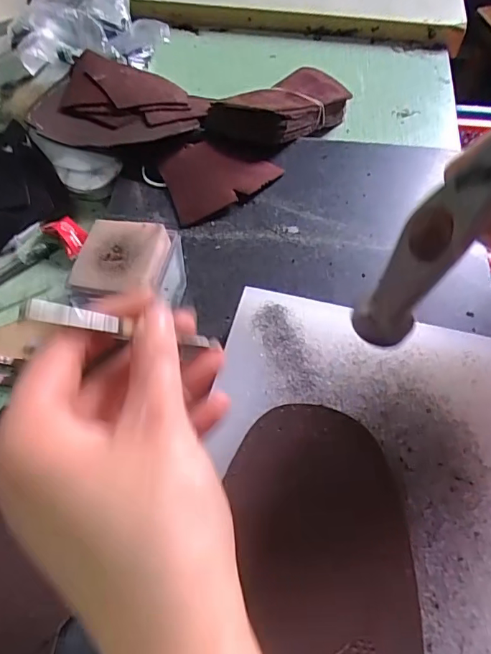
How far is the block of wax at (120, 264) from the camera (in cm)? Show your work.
Edge pixels: (68, 277), (186, 277)
True size ≈ 7.6 cm
Size in the image = 186 - 68 = 118 px
Focal length ≈ 480 px
Distance = focal length · true size / size in the image = 480 · 7.6 / 118 = 30.9 cm
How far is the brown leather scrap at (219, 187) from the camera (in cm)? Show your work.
Edge pixels: (178, 221), (282, 169)
True size ≈ 9.6 cm
Size in the image = √((282 - 178)² + (221 - 169)²) = 116 px
Distance = focal length · true size / size in the image = 480 · 9.6 / 116 = 39.7 cm
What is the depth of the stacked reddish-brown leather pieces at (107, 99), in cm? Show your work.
Edge pixels: (58, 83), (192, 131)
True size ≈ 13.2 cm
Size in the image = √((192 - 58)² + (131 - 83)²) = 142 px
Distance = focal length · true size / size in the image = 480 · 13.2 / 142 = 44.6 cm
